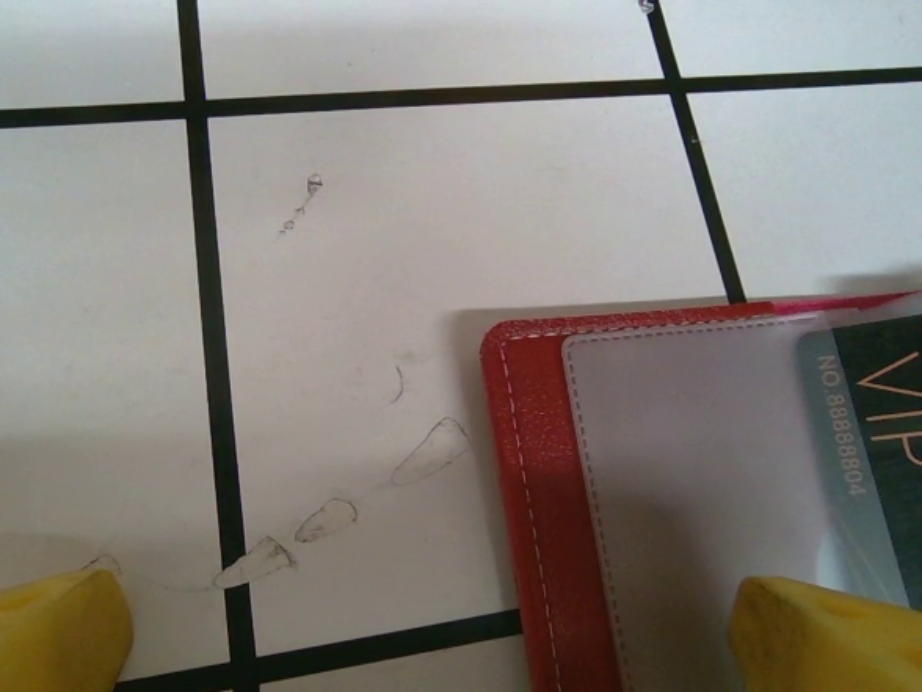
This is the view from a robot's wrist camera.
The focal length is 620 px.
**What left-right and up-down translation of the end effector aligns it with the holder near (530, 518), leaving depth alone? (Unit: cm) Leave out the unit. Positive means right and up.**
[1.7, 0.9]

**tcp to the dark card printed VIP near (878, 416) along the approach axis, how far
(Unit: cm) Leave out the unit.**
2.3

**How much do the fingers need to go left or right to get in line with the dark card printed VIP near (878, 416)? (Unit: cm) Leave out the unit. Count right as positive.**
7.7

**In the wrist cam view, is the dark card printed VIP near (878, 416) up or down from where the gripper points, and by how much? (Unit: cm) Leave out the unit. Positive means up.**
2.0

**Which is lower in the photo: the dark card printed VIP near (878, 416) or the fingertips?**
the fingertips

